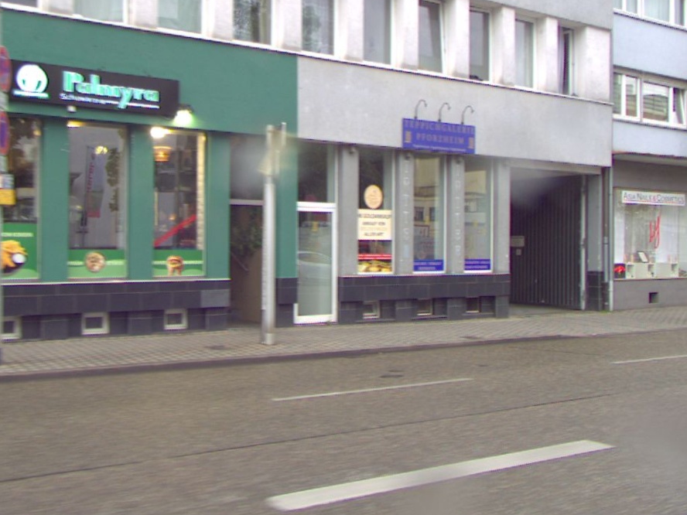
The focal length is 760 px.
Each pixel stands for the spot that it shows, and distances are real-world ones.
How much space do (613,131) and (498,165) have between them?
4.91 metres

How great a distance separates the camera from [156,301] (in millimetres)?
13156

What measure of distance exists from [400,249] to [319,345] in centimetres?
488

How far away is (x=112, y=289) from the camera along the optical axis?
12.5 m

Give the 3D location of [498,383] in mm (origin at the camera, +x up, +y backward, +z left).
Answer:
(-1381, -9182, -1725)

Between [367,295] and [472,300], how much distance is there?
127 inches

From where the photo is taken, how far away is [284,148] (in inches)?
581

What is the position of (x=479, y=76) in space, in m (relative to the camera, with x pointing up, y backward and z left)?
(4.05, -18.50, -3.09)

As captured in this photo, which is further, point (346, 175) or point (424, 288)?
point (424, 288)

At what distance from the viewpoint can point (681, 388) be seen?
888 cm

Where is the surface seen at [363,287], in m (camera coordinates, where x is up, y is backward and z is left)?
(-0.60, -16.13, -0.35)

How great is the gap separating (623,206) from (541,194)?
2.35 metres

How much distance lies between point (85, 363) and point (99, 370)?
23cm

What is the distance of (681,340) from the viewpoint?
47.6 feet

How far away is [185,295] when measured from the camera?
13.5 m

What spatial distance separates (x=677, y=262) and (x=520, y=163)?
734cm

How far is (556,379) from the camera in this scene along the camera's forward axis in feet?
31.7

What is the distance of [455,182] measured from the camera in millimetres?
17805

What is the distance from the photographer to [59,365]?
967 centimetres

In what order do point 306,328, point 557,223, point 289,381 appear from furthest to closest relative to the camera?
point 557,223
point 306,328
point 289,381

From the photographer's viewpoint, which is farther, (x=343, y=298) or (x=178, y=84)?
(x=343, y=298)

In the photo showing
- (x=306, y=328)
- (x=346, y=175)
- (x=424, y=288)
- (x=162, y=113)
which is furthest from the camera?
(x=424, y=288)

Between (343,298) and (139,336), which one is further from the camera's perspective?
(343,298)
